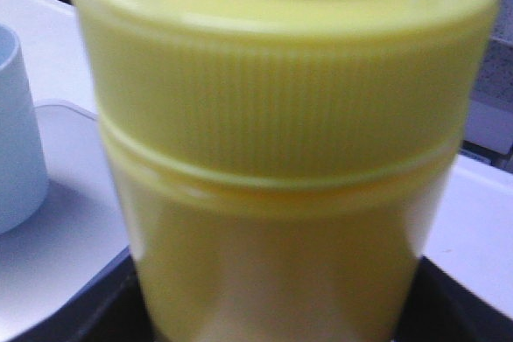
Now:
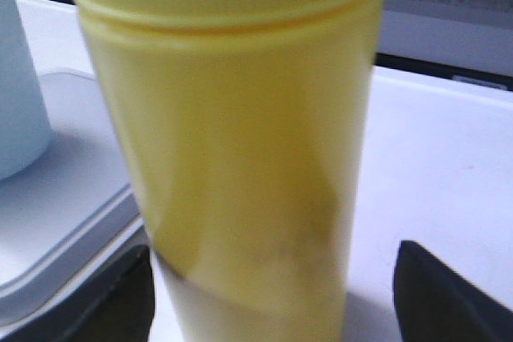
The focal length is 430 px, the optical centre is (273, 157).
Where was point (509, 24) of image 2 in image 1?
[498, 105]
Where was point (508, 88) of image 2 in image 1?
[490, 161]
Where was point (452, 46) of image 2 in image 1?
hidden
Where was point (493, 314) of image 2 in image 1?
on the gripper
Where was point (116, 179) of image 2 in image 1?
[113, 243]
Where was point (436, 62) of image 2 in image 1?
hidden
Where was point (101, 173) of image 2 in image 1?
[99, 234]
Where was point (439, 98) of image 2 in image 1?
hidden
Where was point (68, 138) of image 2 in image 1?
[67, 188]
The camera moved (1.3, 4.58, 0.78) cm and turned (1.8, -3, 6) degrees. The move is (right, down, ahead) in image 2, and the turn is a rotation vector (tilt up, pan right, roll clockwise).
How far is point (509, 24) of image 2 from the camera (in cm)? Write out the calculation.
In image 1: (498, 105)
Lens distortion: small
With the camera's turn undone = (498, 105) rotated by (-1.8, 3, -6) degrees = (520, 92)
Parallax in y = 92 - 24 = 68 px
Pixels from centre = 92 - 157 = -65 px
Depth = (focal length * move down - pixels from centre * move ahead) / parallax = (430 * 4.58 - (-65) * 0.78) / 68 = (1969.4 - (-50.7)) / 68 = 2020.1 / 68 = 29.7 cm
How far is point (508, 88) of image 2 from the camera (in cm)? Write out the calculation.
In image 1: (490, 161)
Lens distortion: small
With the camera's turn undone = (490, 161) rotated by (-1.8, 3, -6) degrees = (519, 150)
Parallax in y = 150 - 88 = 62 px
Pixels from centre = 150 - 157 = -7 px
Depth = (focal length * move down - pixels from centre * move ahead) / parallax = (430 * 4.58 - (-7) * 0.78) / 62 = (1969.4 - (-5.46)) / 62 = 1974.86 / 62 = 31.9 cm
